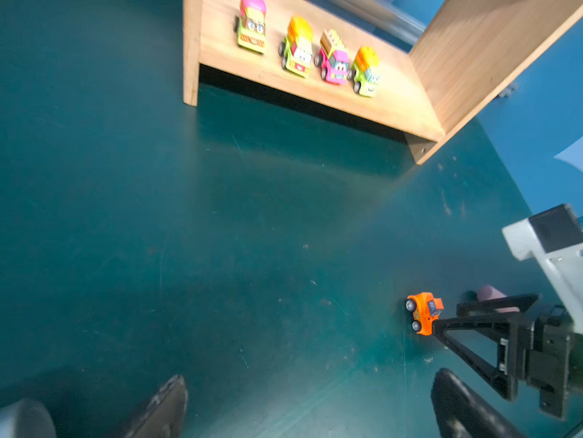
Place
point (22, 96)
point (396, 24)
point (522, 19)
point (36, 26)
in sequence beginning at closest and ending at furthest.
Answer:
point (22, 96) → point (36, 26) → point (522, 19) → point (396, 24)

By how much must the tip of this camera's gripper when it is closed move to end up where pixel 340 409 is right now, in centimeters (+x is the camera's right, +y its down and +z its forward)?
(3.8, 9.9, 11.2)

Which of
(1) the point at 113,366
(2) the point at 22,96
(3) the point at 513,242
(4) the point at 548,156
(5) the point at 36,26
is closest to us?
(1) the point at 113,366

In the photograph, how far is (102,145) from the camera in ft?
0.795

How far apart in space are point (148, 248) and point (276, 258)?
0.365 ft

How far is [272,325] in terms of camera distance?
0.709 ft

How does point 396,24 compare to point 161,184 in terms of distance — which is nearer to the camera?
point 161,184

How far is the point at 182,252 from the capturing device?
220mm

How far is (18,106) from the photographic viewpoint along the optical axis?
0.233m

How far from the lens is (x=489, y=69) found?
1.136ft

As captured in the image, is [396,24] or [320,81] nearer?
[320,81]

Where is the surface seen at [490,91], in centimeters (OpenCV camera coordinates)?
(28.3, -16.8, 34.2)

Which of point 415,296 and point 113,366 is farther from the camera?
point 415,296

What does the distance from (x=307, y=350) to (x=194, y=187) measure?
0.183 metres

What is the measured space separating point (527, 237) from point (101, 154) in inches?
14.72

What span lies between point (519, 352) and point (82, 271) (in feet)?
1.110

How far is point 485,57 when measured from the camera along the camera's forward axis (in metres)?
0.353

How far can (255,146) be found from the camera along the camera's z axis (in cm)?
31.2

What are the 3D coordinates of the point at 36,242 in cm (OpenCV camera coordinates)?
(-18.2, 1.6, 18.9)

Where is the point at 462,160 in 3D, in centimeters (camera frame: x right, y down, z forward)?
(38.1, -11.8, 52.5)

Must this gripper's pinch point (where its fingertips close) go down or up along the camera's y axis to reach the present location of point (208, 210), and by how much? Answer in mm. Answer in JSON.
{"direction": "up", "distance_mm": 65}

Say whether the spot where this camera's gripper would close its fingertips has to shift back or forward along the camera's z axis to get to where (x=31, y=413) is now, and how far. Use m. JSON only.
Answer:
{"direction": "forward", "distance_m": 0.037}

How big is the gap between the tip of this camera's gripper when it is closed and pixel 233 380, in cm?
12.5

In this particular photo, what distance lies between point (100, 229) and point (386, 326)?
0.925 feet

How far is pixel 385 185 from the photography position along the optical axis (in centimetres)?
37.5

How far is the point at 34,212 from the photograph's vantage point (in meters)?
0.198

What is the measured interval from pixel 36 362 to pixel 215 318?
10.7 centimetres
